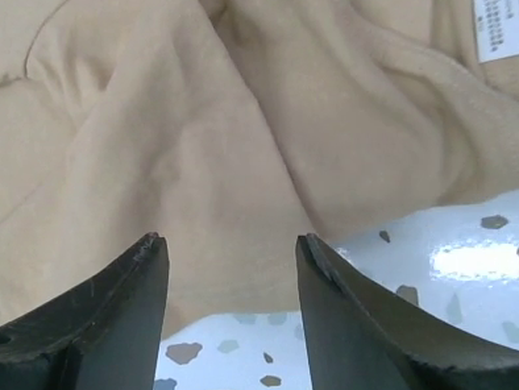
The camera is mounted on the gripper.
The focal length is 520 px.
- is the tan cloth near (67, 57) left of the jaws
A. No
B. Yes
- B. Yes
- tcp to the white label near (518, 7) along the approach axis, how far
A. 3cm
B. 10cm
C. 2cm
D. 6cm
- B. 10cm
- I need to center on the white label near (518, 7). Shift left or right?
A. right
B. left
- A. right
- From the tips of the fingers, how far forward along the approach axis is the tan cloth near (67, 57)?
A. 5cm
B. 13cm
C. 8cm
- B. 13cm
